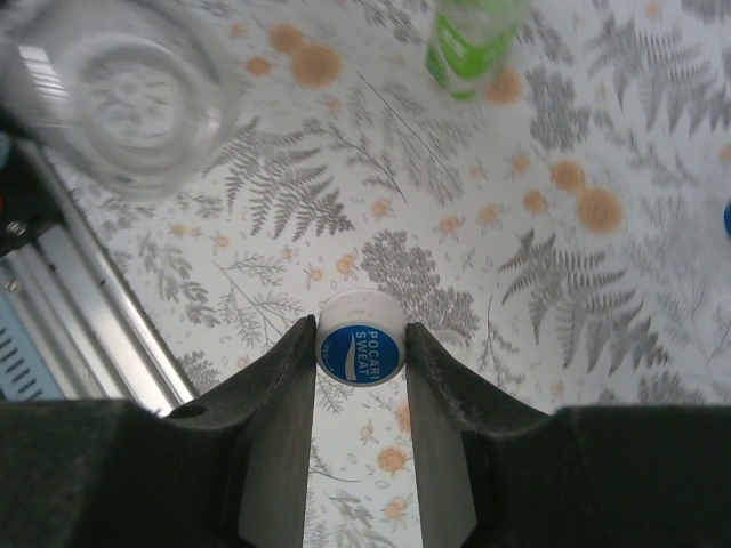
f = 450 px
The image puts the surface at <545, 298> at a depth of 380 millimeters.
Between the POCARI SWEAT cap near <361, 354> and the surface at <655, 210>, the lens is nearest to the POCARI SWEAT cap near <361, 354>.
Looking through the camera, the surface at <487, 144> is about 406 millimeters away.
The surface at <587, 115> sits 408 millimeters from the camera.
A straight line from the POCARI SWEAT cap near <361, 354> to the surface at <603, 380> would be 308 millimeters long.
The vector from the surface at <587, 115> to the surface at <545, 298> has a length of 175 millimeters.
Looking at the surface at <308, 79> and the surface at <603, 380>, the one further back is the surface at <308, 79>.
